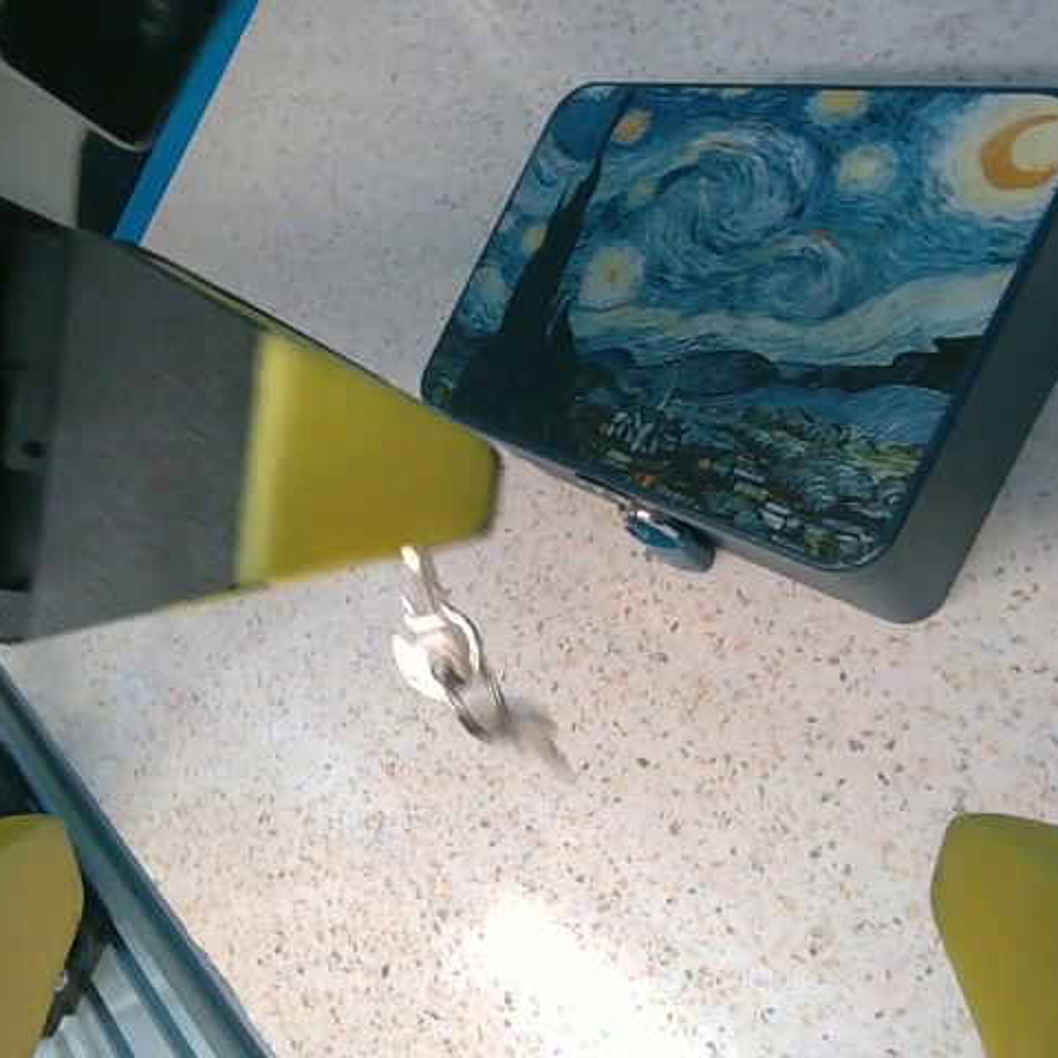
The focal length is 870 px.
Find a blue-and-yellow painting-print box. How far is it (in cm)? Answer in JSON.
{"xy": [774, 314], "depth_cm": 23.3}
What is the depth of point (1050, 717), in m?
0.233
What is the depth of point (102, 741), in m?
0.499
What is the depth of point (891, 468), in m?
0.203
